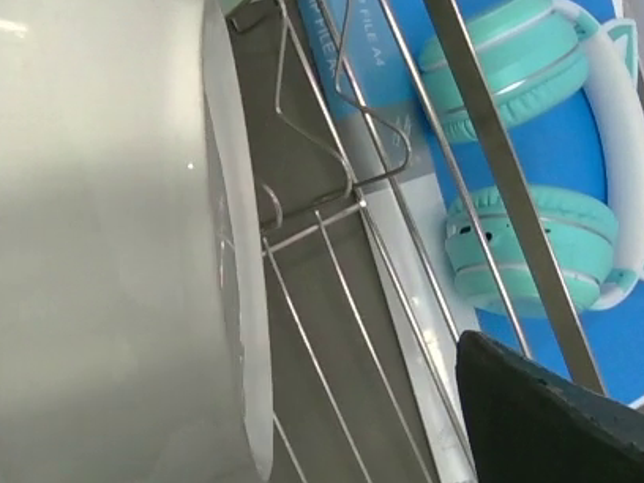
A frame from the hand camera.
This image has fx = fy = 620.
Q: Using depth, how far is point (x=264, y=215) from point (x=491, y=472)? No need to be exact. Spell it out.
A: Eight inches
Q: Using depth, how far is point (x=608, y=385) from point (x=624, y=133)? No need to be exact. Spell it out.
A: Six inches
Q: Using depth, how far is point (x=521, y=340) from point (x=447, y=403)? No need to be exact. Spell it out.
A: Three inches
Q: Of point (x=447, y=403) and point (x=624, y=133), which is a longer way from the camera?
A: Point (x=624, y=133)
